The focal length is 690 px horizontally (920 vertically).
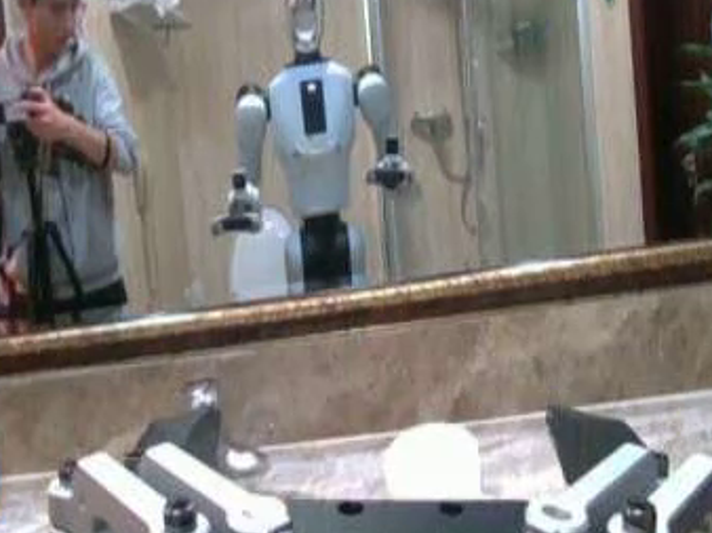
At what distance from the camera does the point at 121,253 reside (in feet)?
7.18

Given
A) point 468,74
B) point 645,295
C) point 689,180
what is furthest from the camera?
point 468,74

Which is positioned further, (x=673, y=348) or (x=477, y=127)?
(x=477, y=127)

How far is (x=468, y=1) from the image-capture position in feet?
10.48

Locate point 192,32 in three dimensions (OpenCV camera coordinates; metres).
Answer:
(-0.829, -0.893, 3.413)

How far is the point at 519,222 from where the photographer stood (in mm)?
3256

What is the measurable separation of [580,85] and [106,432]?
2173 millimetres

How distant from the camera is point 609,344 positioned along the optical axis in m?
1.01

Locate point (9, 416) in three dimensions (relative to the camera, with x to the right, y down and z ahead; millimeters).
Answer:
(-548, 176, 1092)

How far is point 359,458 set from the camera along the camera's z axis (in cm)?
98.9

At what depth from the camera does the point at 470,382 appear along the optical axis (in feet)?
3.38

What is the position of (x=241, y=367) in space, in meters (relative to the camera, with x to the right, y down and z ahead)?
(-0.175, 0.114, 1.055)

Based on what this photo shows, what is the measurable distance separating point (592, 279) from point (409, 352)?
0.914 ft

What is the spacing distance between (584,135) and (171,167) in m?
1.99

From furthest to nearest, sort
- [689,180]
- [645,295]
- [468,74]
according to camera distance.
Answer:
[468,74]
[689,180]
[645,295]

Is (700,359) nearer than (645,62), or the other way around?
(700,359)

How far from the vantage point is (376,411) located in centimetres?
104.5

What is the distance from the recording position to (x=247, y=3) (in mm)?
3377

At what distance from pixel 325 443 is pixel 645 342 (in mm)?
482

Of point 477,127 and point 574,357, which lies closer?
point 574,357

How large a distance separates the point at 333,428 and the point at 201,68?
2.66 metres

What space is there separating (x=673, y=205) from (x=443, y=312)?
1.28 meters

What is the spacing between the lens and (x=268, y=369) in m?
1.05
